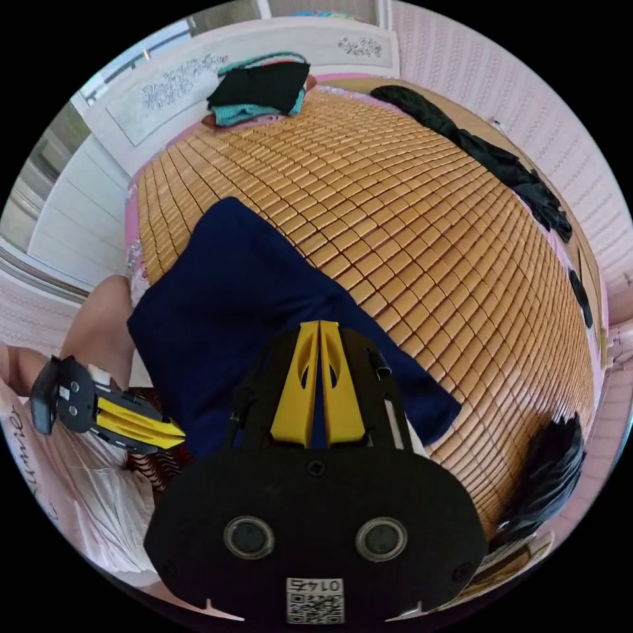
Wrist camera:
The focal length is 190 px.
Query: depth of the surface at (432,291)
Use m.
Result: It's 0.174 metres away.
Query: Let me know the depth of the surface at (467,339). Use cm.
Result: Approximately 15.9 centimetres.
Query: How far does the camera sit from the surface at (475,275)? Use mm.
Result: Looks like 172 millimetres.
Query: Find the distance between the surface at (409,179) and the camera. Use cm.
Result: About 20.7 centimetres.
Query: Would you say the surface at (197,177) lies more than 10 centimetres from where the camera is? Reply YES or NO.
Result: YES
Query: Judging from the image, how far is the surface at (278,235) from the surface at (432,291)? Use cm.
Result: Roughly 18.0 centimetres in a straight line.
